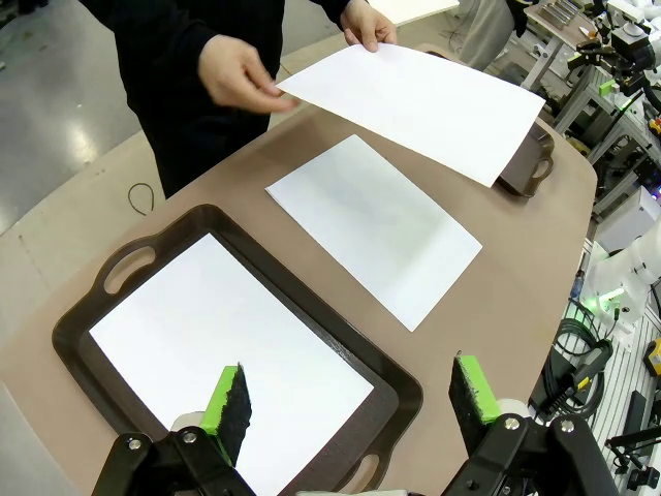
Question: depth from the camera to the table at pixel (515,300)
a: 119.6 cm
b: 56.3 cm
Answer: b

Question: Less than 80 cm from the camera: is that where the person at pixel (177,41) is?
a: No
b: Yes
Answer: b

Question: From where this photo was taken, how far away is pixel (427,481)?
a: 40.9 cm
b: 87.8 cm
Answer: a

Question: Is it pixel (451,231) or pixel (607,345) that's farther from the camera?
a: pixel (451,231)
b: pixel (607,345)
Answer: b

